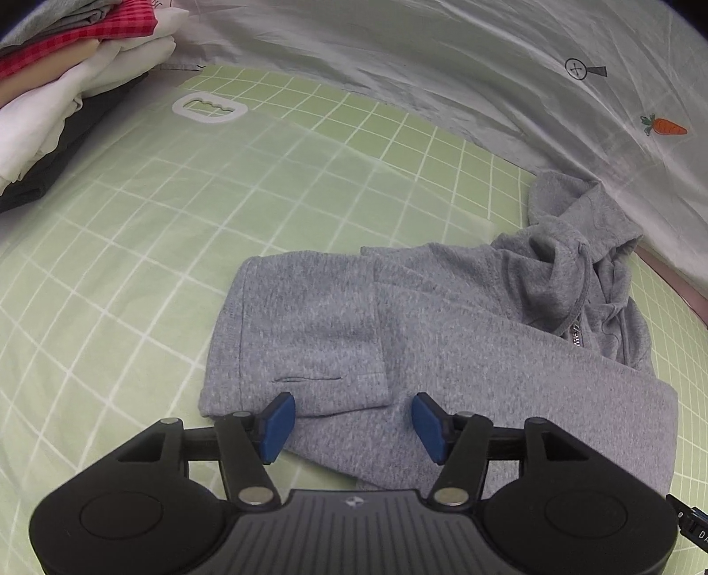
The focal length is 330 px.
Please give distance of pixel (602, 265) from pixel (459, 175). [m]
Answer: 0.181 m
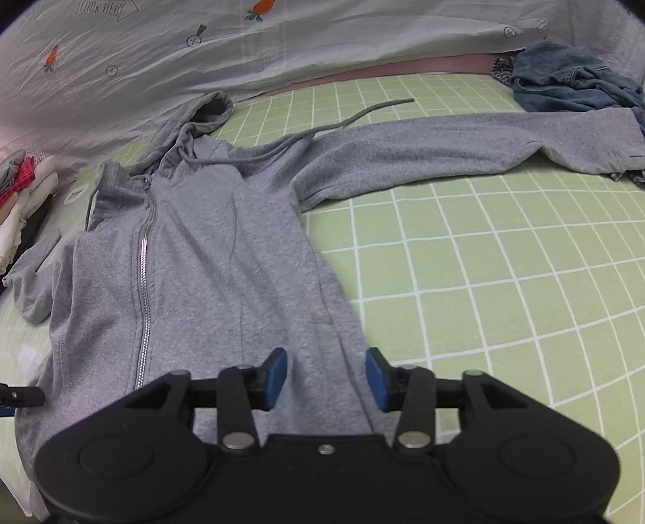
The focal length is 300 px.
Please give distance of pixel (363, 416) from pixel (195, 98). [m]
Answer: 0.615 m
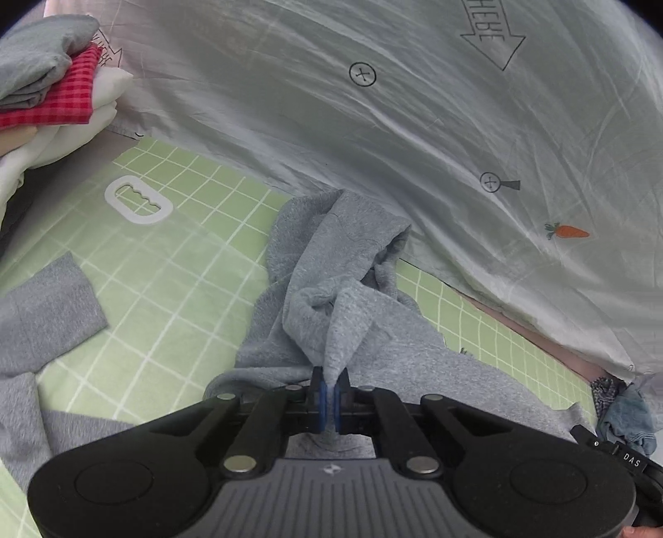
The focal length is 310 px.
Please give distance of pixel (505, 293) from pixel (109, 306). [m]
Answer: 0.494 m
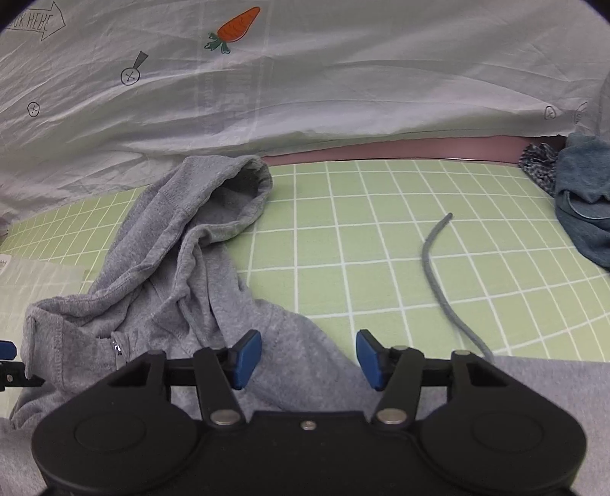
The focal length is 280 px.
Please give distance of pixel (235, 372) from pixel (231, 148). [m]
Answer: 0.301 m
